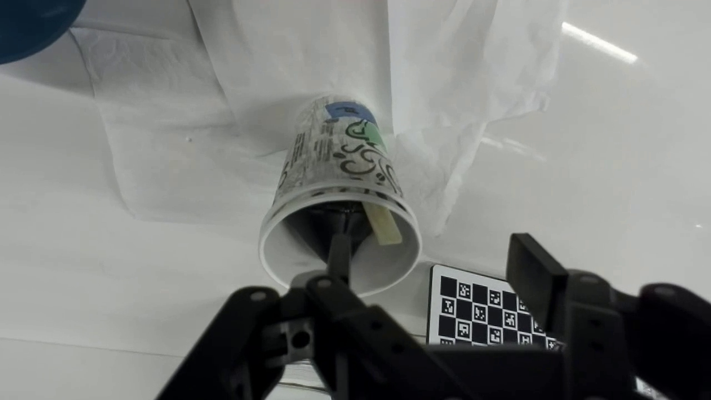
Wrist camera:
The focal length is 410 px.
From the look of it, point [314, 66] is 27.4 cm from the camera.
Of point [540, 321] and the plastic spoon near [382, 223], the one farther from the camera is the plastic spoon near [382, 223].
Along the camera's viewing axis, the paper cup near [334, 160] is 22.0 cm out.
Point [586, 250] and point [601, 56] differ in depth, and the closer of them is point [601, 56].
